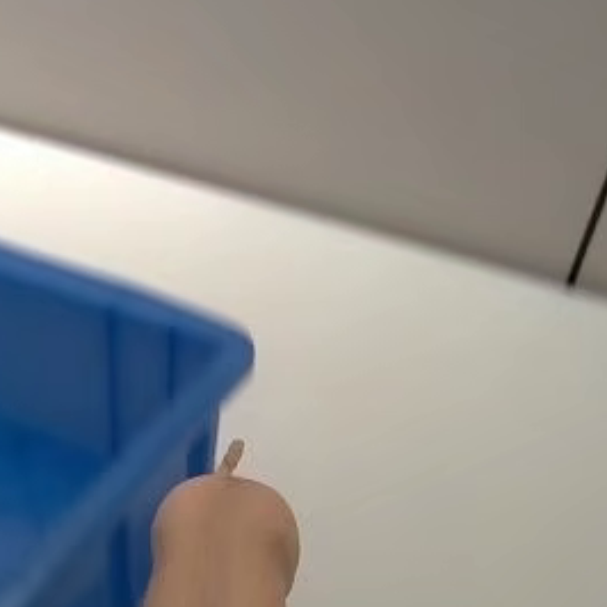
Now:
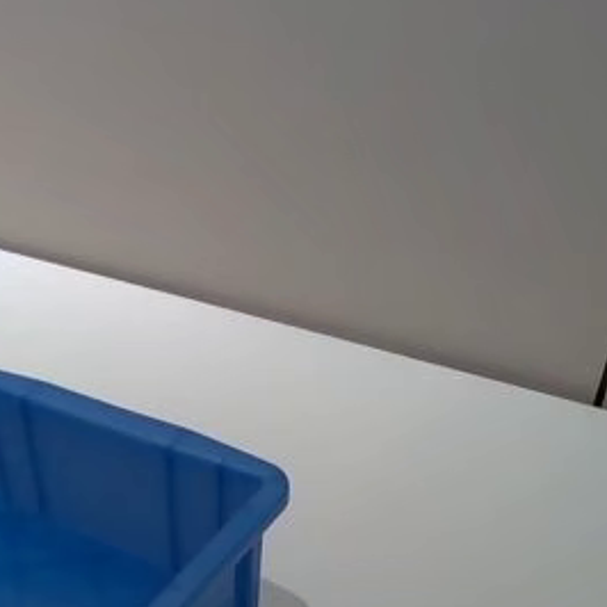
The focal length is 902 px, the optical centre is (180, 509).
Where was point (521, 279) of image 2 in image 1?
[498, 141]
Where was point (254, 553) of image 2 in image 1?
[210, 433]
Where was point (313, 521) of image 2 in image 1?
[269, 404]
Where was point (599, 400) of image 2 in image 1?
[572, 278]
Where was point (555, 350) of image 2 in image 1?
[530, 224]
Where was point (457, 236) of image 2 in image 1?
[430, 89]
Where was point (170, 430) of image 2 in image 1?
[110, 285]
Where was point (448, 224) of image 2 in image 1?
[420, 75]
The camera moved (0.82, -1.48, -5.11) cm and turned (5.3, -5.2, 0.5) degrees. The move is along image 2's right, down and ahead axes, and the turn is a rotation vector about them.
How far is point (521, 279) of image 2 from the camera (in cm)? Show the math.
Match in image 1: (498, 141)
Lens distortion: small
Without the rotation = (498, 141) rotated by (-5.3, 5.2, -0.5) degrees = (578, 221)
Shift in y = 221 - 279 = -58 px
Pixels from centre = 221 - 509 = -288 px
Depth = (focal length * move down - pixels from centre * move ahead) / shift = (902 * (-1.48) - (-288) * (-5.11)) / (-58) = (-1334.96 - 1471.68) / (-58) = -2806.64 / (-58) = 48.4 cm
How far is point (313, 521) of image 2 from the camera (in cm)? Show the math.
Match in image 1: (269, 404)
Lens distortion: small
Without the rotation = (269, 404) rotated by (-5.3, 5.2, -0.5) degrees = (351, 486)
Shift in x = 351 - 313 = 38 px
Pixels from centre = 351 - 180 = 171 px
Depth = (focal length * move right - pixels from centre * move ahead) / shift = (902 * 0.82 - 171 * (-5.11)) / 38 = (739.64 - (-873.81)) / 38 = 1613.45 / 38 = 42.5 cm
